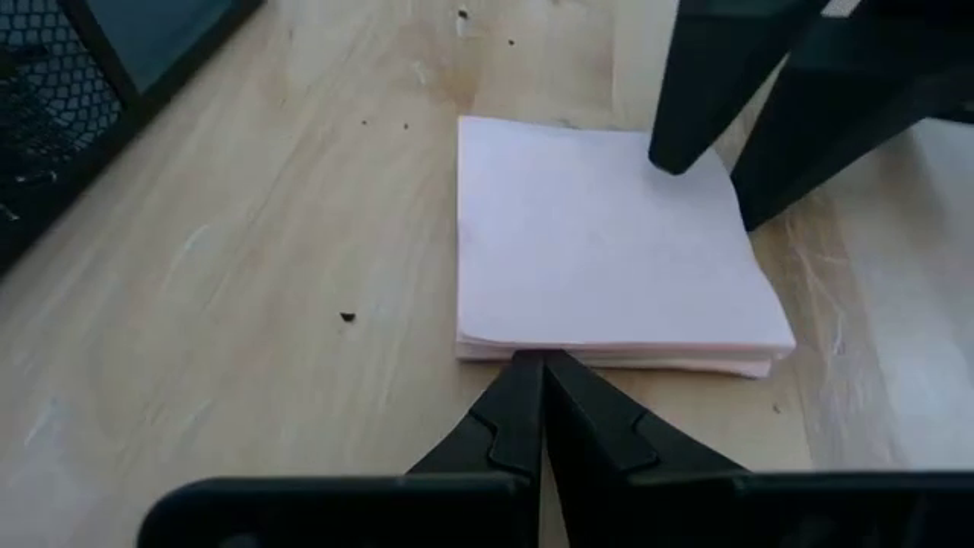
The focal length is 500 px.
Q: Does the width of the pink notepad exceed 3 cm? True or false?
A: True
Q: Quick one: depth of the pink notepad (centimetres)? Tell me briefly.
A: Approximately 12.0 cm.
